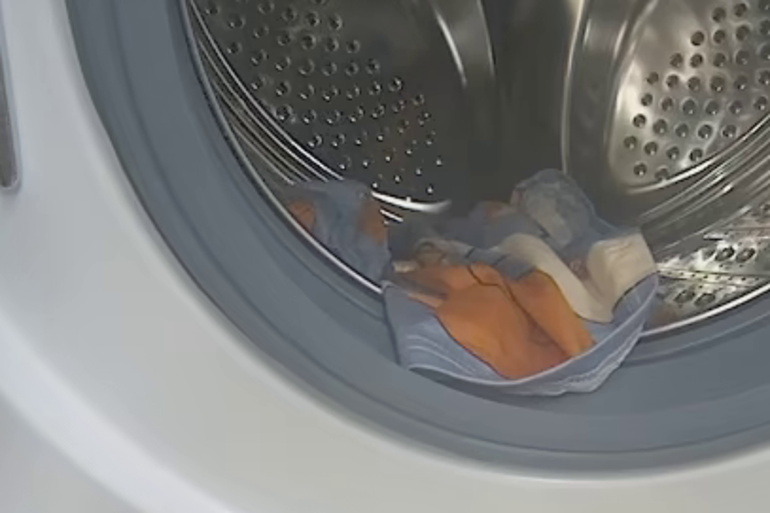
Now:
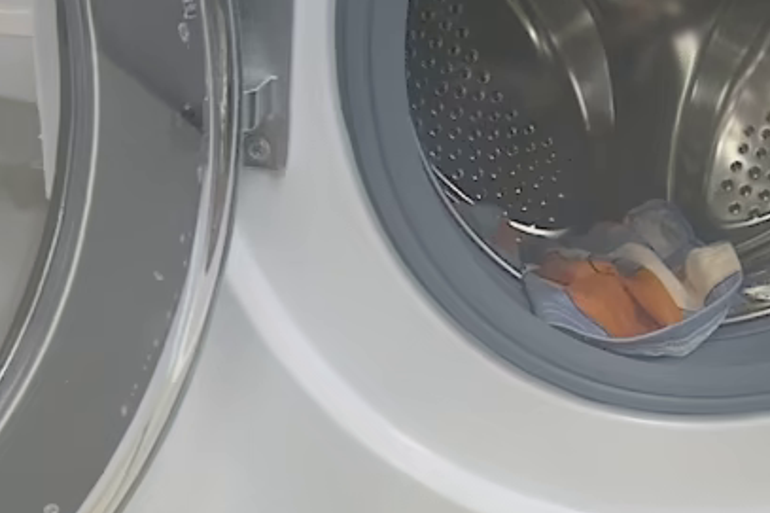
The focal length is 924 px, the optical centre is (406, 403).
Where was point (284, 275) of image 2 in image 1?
[43, 323]
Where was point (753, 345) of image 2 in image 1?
[681, 371]
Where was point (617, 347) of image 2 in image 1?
[505, 391]
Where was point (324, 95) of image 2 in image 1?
[58, 72]
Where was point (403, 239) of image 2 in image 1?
[204, 270]
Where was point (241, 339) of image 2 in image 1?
out of view
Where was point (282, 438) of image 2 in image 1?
out of view
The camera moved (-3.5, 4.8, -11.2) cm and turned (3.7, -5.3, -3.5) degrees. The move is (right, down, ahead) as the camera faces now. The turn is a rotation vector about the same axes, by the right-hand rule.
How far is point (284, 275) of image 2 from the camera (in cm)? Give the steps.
In image 1: (43, 323)
Lens distortion: small
Without the rotation = (43, 323) rotated by (-3.7, 5.3, 3.5) degrees = (143, 366)
Parallax in x = 143 - 284 = -141 px
Pixels from centre = 143 - 406 = -263 px
Depth = (focal length * move right - pixels from centre * move ahead) / parallax = (924 * (-3.5) - (-263) * (-11.2)) / (-141) = (-3234 - 2945.6) / (-141) = -6179.6 / (-141) = 43.8 cm
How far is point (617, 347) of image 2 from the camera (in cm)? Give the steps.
In image 1: (505, 391)
Lens distortion: small
Without the rotation = (505, 391) rotated by (-3.7, 5.3, 3.5) degrees = (591, 460)
Parallax in y = 460 - 347 = 113 px
Pixels from centre = 460 - 403 = 57 px
Depth = (focal length * move down - pixels from centre * move ahead) / parallax = (924 * 4.8 - 57 * (-11.2)) / 113 = (4435.2 - (-638.4)) / 113 = 5073.6 / 113 = 44.9 cm
